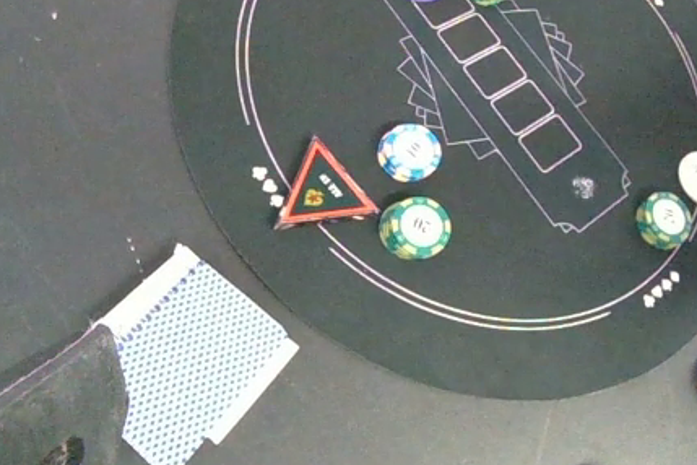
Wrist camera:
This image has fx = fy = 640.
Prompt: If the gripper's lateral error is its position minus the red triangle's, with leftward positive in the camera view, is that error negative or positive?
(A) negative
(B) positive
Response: A

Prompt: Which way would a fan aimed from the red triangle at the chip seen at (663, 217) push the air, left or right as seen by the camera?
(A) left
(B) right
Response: B

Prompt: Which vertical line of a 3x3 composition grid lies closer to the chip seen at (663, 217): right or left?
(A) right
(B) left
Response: A

